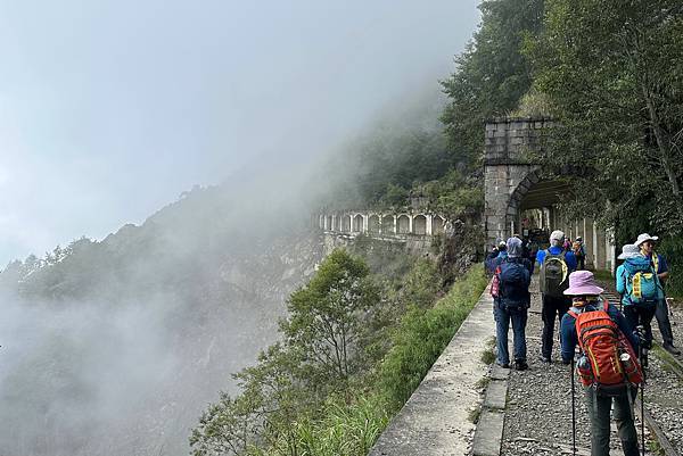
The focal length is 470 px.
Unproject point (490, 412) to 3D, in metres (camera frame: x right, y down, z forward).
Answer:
(1.31, 1.63, 4.17)

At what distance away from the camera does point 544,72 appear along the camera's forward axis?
39.1ft

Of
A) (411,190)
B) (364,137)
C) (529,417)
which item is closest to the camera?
(529,417)

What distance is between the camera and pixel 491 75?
24.8 metres

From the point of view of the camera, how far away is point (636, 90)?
9.39 meters

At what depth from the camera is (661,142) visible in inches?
362

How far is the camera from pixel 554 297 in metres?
5.45

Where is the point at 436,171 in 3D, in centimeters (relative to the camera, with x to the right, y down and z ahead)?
(774, -464, 3841)

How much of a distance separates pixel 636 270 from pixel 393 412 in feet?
10.9

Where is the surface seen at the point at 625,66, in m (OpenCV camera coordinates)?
(5.88, -3.35, 9.77)

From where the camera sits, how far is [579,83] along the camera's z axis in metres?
10.3

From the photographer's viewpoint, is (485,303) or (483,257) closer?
(485,303)

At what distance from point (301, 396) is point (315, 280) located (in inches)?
153

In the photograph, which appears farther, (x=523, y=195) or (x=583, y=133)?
(x=523, y=195)

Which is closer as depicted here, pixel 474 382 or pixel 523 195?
pixel 474 382

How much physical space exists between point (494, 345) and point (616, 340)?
3685mm

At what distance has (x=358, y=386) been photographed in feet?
41.3

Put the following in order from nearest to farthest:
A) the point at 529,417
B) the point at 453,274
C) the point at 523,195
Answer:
1. the point at 529,417
2. the point at 523,195
3. the point at 453,274

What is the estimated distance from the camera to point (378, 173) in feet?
132

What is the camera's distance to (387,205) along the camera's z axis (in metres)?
31.8

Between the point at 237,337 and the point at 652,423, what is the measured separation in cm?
4356

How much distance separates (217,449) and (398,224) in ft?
49.6

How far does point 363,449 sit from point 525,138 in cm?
1213
